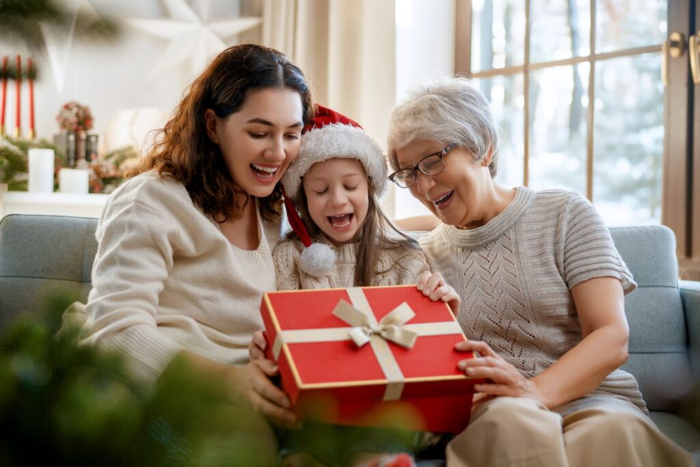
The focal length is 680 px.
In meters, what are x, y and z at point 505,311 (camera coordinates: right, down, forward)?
(0.38, 0.19, 1.67)

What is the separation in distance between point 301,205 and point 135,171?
1.42ft

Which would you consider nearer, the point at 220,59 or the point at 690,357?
the point at 220,59

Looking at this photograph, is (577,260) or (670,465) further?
(577,260)

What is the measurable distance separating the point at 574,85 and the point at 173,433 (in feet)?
10.9

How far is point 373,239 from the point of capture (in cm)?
179

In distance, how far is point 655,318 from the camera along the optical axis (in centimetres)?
199

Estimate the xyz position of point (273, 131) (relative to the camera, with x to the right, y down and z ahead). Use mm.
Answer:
(-174, -233, 1544)

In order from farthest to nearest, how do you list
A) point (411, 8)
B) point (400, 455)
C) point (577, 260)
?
point (411, 8) → point (577, 260) → point (400, 455)

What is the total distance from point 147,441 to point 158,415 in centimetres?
2

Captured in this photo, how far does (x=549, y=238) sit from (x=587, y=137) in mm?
1844

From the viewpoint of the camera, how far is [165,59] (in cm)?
398

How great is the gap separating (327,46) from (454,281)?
8.17ft

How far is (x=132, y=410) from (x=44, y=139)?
352cm

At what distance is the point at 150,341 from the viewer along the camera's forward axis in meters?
1.25

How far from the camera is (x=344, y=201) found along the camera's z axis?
5.49 feet

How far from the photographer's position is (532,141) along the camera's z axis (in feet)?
11.8

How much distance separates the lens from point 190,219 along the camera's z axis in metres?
1.49

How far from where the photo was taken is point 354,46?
3.82m

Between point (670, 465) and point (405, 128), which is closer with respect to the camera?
point (670, 465)

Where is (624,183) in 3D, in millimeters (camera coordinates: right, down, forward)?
(1307, -238, 3219)

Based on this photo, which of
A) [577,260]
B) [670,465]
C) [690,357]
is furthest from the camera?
[690,357]

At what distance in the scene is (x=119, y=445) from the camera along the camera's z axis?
0.37m
